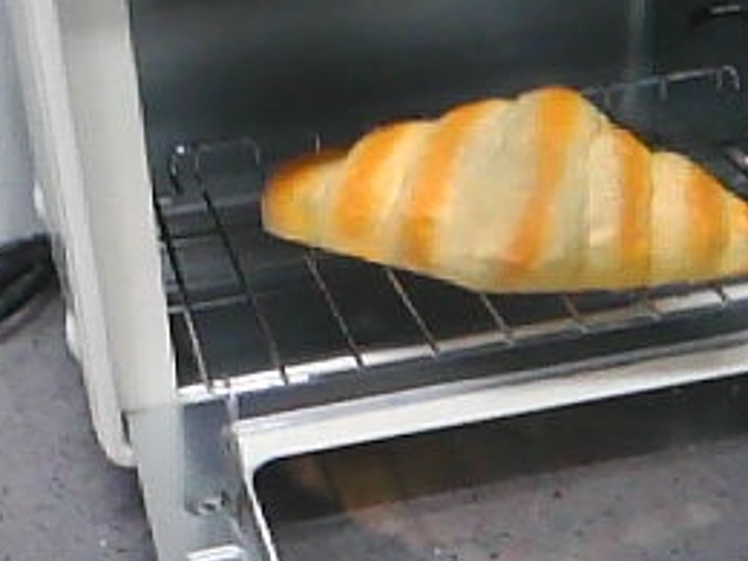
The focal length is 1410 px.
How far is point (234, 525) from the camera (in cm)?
41.4
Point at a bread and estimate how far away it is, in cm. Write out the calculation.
Location: (527, 194)
Endpoints: (262, 197), (719, 184)
Span in pixels = √((719 − 262)² + (197 − 184)²) = 457 px
Physical span ≈ 13.9 cm
Distance = focal length × physical span ÷ span in pixels = 1410 × 13.9 ÷ 457 = 42.9 cm
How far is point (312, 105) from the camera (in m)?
0.619
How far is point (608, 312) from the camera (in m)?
0.478
